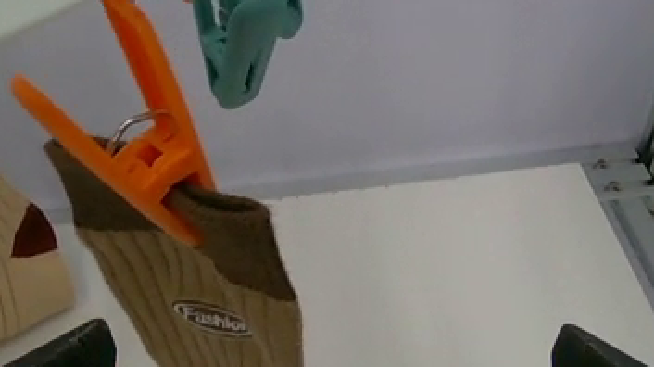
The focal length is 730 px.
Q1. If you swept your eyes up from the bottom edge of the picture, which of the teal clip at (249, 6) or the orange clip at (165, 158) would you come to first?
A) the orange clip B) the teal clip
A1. A)

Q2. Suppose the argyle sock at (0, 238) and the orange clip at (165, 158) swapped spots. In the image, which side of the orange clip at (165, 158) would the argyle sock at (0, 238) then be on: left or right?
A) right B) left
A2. A)

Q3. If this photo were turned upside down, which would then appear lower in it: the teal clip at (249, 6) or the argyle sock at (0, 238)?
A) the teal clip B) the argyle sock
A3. A)

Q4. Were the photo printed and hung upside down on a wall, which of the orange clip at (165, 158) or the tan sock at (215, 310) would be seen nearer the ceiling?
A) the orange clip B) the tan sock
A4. B)

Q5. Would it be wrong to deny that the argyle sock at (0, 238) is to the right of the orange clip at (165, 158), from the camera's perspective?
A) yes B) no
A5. B)

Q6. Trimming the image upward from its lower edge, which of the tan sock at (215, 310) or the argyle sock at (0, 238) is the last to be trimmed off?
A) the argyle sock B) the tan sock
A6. A)

